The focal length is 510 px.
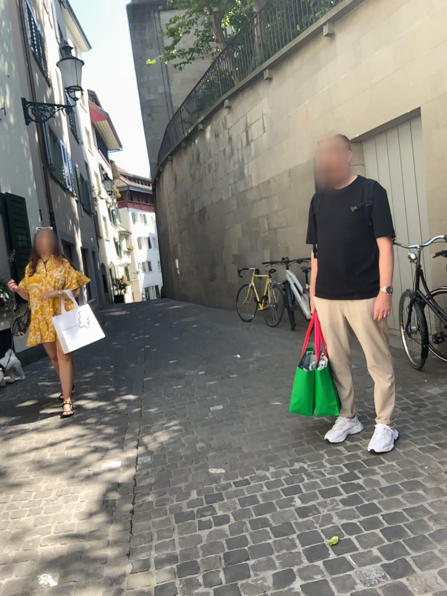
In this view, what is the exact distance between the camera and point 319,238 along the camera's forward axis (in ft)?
10.0

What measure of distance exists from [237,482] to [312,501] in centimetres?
49

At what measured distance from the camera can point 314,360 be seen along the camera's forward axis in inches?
128

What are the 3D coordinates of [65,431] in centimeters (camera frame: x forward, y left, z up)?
(405, 126, -106)

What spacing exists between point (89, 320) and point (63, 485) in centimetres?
214

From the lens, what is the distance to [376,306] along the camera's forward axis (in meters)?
2.94

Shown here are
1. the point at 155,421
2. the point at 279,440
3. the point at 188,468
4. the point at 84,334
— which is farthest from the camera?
the point at 84,334

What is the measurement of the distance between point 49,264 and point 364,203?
10.0 ft

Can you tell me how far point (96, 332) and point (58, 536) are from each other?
2612 millimetres

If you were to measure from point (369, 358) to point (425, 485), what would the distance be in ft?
2.52

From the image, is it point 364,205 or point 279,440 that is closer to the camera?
point 364,205

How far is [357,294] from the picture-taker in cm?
296

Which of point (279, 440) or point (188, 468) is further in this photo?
point (279, 440)

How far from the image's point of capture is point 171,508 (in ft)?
8.68

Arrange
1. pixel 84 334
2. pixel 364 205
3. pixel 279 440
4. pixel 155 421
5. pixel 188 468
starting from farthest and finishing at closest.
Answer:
pixel 84 334, pixel 155 421, pixel 279 440, pixel 188 468, pixel 364 205

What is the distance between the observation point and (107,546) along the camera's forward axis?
2.38 metres

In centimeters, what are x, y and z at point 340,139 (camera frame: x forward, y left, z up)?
(302, -70, 95)

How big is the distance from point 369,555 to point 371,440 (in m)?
1.04

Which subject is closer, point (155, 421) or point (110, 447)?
point (110, 447)

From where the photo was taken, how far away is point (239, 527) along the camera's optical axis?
2.37 metres

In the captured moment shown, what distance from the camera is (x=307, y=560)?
2052 millimetres

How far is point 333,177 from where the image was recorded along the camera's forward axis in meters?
2.98

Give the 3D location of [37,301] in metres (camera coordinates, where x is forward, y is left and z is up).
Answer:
(4.65, 1.71, -0.03)
